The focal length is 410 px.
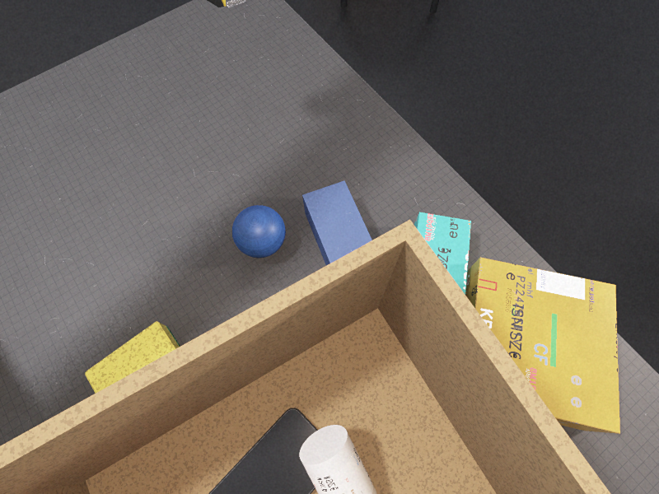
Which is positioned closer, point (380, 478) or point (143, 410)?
point (143, 410)

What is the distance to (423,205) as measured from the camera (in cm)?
56.2

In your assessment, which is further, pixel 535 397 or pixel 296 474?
pixel 296 474

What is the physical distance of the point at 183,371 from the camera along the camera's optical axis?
0.938 feet

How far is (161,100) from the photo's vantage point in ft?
2.094

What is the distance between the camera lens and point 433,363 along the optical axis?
0.401m

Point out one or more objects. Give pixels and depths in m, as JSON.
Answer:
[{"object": "block", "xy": [335, 221], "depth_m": 0.496}, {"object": "ball", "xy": [259, 231], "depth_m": 0.481}, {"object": "box", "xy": [555, 337], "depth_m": 0.431}]

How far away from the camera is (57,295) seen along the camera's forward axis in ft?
1.709

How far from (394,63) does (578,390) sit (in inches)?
58.75

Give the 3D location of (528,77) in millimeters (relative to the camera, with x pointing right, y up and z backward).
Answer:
(775, 659, -1583)

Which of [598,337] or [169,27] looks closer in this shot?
[598,337]

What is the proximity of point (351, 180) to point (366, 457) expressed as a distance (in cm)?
35.1

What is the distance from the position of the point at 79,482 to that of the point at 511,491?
17.16 inches

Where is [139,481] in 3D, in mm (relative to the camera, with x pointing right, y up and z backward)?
(-205, -253, -439)

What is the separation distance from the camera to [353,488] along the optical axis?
1.233ft

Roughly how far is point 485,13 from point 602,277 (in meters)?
1.186

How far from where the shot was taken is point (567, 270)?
128.7 cm

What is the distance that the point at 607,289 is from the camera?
0.450 m
